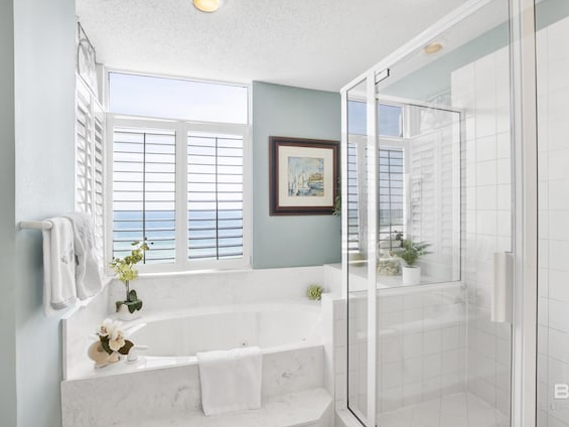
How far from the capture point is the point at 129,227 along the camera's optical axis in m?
2.88

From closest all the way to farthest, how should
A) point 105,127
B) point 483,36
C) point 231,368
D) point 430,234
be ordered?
point 483,36, point 430,234, point 231,368, point 105,127

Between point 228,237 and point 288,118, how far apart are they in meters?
1.26

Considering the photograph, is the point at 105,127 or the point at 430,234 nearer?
the point at 430,234

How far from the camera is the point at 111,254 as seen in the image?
2.87 meters

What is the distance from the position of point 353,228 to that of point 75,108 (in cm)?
172

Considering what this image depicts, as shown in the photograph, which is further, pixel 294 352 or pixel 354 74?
pixel 354 74

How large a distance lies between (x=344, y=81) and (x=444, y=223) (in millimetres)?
2122

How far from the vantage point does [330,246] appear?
3334 millimetres

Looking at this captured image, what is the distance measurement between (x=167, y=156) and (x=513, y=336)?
9.08 feet

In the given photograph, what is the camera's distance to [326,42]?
7.75 feet

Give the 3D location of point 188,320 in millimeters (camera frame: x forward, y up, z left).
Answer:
(2712, -855, 758)

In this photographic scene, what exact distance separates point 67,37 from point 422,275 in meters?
2.14

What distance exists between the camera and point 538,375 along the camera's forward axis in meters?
0.97

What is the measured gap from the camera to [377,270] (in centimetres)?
173

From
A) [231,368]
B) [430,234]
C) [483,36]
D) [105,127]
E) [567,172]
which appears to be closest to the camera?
[567,172]

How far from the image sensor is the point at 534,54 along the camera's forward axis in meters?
0.97

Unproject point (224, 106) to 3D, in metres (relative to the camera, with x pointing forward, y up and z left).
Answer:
(3.20, 1.02, 0.57)

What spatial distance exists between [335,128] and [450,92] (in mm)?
2078

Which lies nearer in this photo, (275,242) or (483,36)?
(483,36)

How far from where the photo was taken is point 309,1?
75.1 inches

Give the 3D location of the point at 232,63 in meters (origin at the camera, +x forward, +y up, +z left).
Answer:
(2.73, 1.21, 0.42)

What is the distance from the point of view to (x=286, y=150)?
317 centimetres
